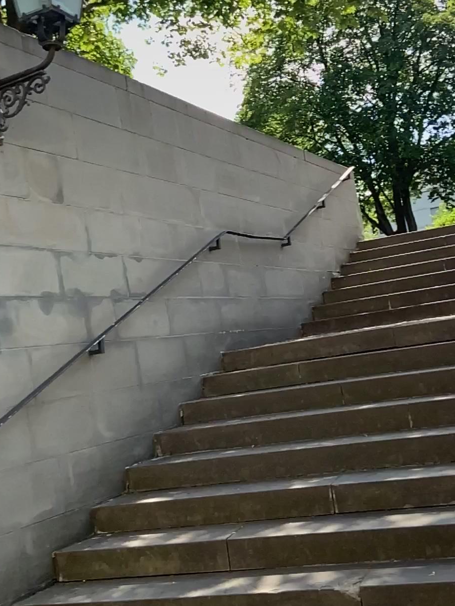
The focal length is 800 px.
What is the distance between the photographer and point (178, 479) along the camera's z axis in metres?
4.52

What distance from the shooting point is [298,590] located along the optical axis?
348cm

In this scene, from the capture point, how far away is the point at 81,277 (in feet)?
15.9

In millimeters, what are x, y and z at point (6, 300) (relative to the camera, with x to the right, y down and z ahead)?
(-1153, -16, 4226)

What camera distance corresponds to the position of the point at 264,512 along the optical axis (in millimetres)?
4051

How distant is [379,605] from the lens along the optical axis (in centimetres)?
326

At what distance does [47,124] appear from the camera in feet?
16.2

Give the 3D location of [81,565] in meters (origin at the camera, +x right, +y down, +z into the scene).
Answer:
(-0.71, 1.28, 3.97)

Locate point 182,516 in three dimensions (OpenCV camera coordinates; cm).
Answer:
(-23, 110, 417)

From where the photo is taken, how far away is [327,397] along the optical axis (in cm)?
499

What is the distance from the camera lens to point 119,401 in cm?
492

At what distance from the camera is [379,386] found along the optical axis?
16.2 ft

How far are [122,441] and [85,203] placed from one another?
1488 mm
